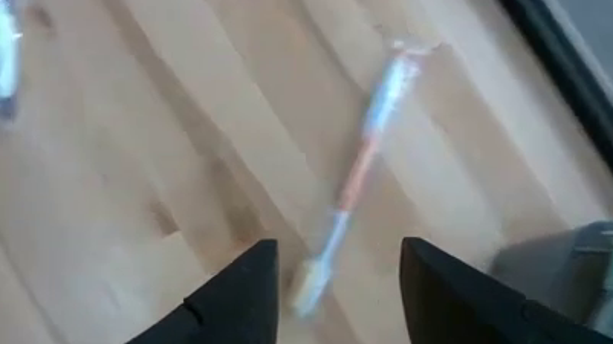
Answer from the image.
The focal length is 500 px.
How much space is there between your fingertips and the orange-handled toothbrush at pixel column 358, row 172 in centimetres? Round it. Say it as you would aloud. Twenty-one centimetres.
